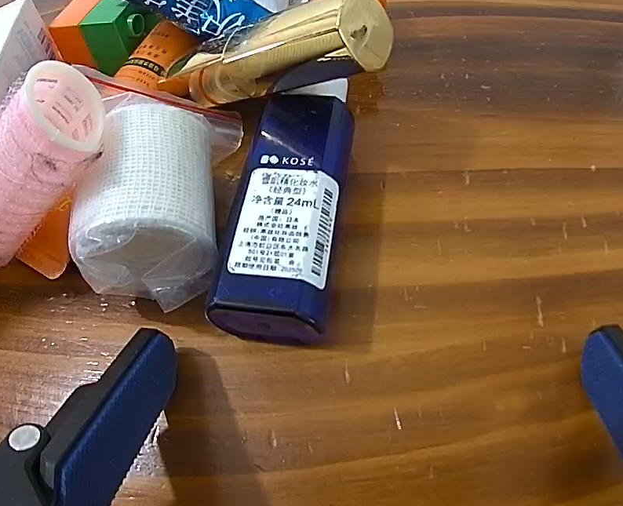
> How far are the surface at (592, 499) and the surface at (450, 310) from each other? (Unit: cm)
Close to 6.1 cm.
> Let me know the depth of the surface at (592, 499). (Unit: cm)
8.9 cm or so.
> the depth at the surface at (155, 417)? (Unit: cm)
10.3 cm.
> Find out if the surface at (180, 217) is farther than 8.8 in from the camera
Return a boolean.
false
